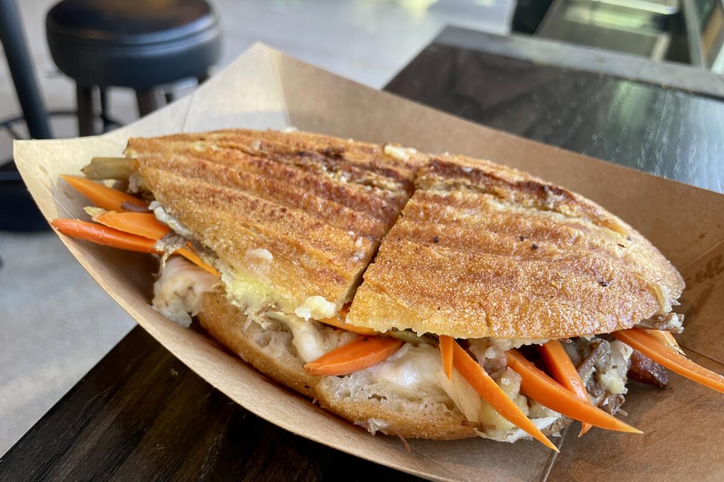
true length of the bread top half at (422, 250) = 182 millimeters
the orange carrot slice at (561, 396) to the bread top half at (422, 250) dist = 61 millimeters
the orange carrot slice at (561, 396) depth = 215 millimeters
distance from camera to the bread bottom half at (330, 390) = 232 millimeters
